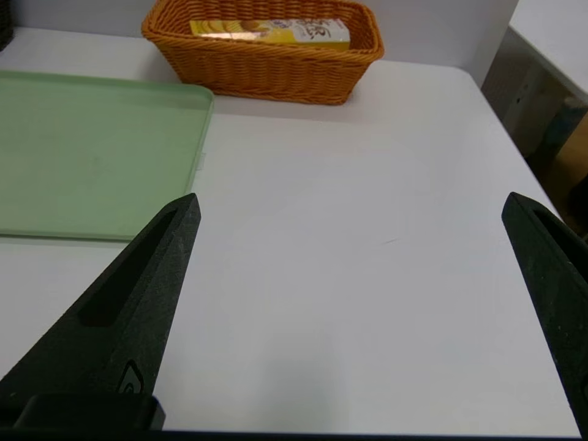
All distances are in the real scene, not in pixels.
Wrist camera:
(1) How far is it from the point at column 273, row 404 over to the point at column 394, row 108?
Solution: 42.2 centimeters.
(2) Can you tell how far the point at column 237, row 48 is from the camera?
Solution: 46.0 centimeters.
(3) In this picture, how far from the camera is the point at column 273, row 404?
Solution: 27.0 centimeters.
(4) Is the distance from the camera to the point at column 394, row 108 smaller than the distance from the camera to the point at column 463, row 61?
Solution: Yes.
